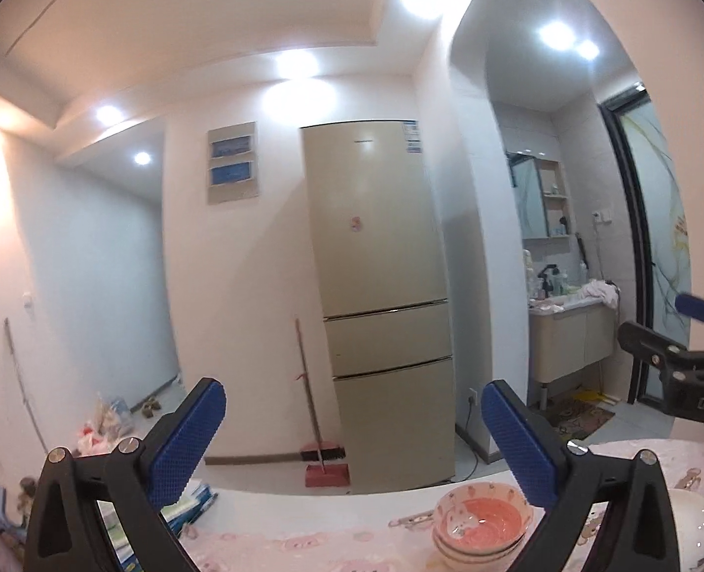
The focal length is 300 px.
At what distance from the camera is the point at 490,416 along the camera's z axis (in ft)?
0.343

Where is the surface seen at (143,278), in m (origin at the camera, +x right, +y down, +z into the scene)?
(-2.409, -0.099, 2.906)

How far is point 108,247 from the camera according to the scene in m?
2.311

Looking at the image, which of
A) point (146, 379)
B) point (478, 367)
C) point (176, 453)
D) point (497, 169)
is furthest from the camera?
point (146, 379)

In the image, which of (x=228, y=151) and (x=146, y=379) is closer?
(x=228, y=151)

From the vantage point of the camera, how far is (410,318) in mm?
1215

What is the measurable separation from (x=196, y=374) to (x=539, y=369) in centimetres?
200.9

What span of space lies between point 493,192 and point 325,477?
1.701 metres

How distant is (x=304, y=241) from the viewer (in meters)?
1.666

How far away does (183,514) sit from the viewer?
335 millimetres

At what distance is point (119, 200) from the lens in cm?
248.3

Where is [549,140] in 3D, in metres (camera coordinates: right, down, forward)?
(1.593, -1.182, 1.865)

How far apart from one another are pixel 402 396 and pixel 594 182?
6.721ft

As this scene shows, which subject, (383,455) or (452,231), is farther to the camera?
(452,231)

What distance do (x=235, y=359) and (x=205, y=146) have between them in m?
1.322

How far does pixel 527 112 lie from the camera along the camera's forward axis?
185.1cm

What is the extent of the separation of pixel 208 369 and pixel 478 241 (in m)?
1.646

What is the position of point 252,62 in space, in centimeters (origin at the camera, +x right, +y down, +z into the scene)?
(-60.6, -137.1, 141.5)

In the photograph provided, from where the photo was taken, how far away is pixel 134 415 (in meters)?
2.268

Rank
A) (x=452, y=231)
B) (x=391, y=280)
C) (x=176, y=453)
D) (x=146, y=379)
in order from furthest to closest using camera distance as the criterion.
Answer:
(x=146, y=379)
(x=452, y=231)
(x=391, y=280)
(x=176, y=453)

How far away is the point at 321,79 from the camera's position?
167.5cm

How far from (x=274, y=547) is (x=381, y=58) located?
2.235 metres

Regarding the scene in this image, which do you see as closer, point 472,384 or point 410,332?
point 410,332
